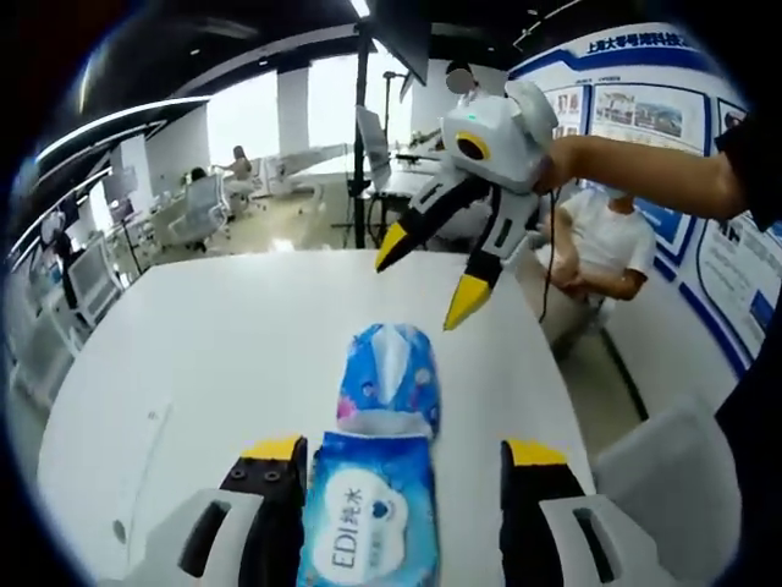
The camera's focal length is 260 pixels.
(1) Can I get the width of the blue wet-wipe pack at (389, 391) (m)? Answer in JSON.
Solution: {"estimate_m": 0.100}
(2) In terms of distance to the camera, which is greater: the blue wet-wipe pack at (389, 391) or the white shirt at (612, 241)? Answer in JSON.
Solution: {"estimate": "white shirt"}
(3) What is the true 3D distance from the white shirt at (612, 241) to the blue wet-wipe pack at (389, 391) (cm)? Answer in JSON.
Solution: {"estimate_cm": 103.3}
